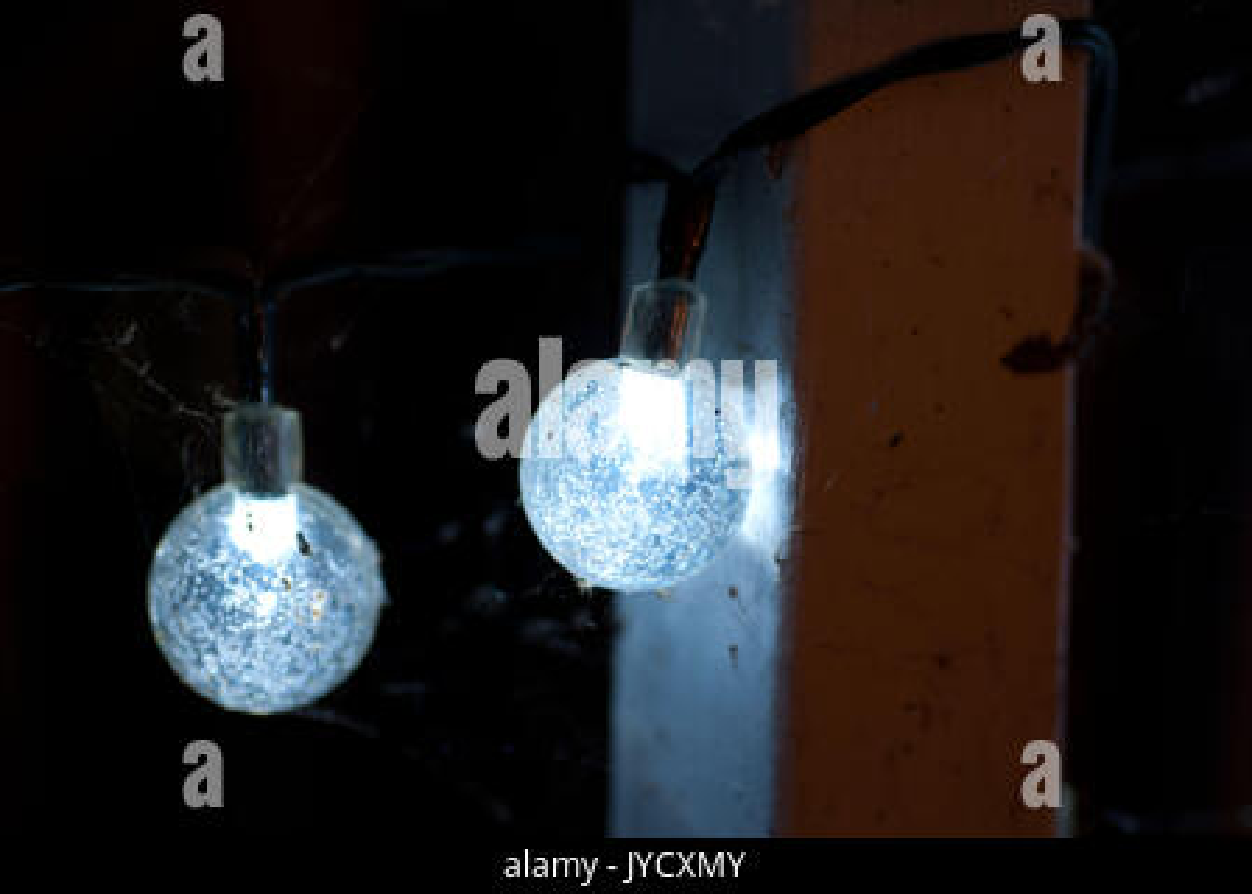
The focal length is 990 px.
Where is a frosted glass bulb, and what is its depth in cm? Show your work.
Position in the image: (264, 579)
Edges: (264, 713), (266, 409)
Span in pixels = sqrt((266 - 264)^2 + (713 - 409)^2) = 304 px
True span: about 3.2 cm
Distance = focal length * true span / span in pixels = 990 * 3.2 / 304 = 10.4 cm
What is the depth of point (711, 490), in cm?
9.8
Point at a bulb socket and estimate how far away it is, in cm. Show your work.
Position in the image: (261, 448)
Edges: (247, 403), (278, 495)
Span in pixels = sqrt((278 - 247)^2 + (495 - 403)^2) = 97 px
True span: about 1.1 cm
Distance = focal length * true span / span in pixels = 990 * 1.1 / 97 = 11.2 cm
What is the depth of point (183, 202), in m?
0.14
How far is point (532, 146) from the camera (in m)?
0.15
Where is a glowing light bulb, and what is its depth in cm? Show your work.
Position in the image: (635, 467)
Edges: (613, 588), (669, 283)
Span in pixels = sqrt((669 - 613)^2 + (588 - 283)^2) = 310 px
True span: about 3.1 cm
Distance = focal length * true span / span in pixels = 990 * 3.1 / 310 = 9.9 cm
